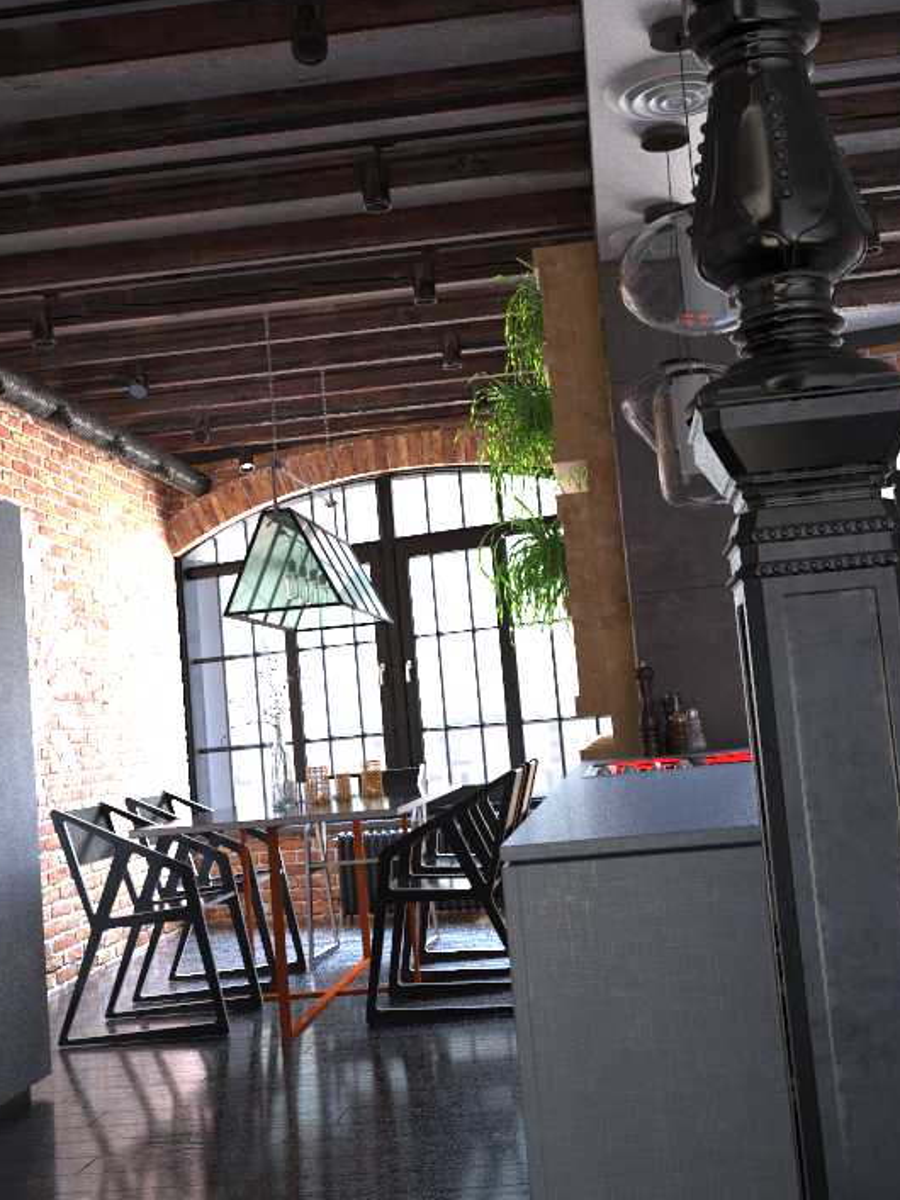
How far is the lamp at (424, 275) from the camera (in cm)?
548.8
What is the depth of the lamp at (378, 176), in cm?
446.0
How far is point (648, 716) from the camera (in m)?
4.479
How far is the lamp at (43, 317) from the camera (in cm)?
559.0
